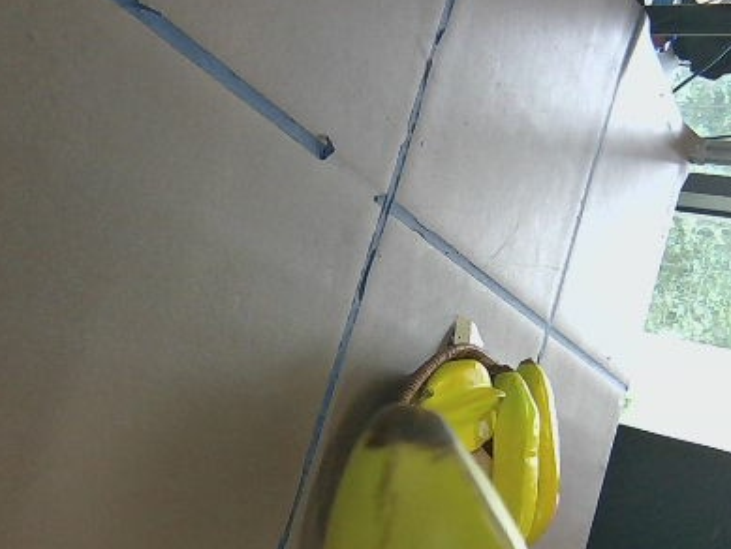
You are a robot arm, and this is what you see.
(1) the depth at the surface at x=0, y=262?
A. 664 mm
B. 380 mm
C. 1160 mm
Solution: B. 380 mm
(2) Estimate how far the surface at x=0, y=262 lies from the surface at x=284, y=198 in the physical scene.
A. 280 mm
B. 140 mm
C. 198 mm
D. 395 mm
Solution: C. 198 mm
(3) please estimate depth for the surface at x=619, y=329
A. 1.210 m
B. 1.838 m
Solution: A. 1.210 m
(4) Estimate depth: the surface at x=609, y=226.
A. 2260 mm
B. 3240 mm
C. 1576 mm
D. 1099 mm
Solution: D. 1099 mm
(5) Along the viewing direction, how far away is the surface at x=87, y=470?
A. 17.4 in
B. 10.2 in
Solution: A. 17.4 in
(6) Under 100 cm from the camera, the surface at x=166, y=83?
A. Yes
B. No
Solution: A. Yes
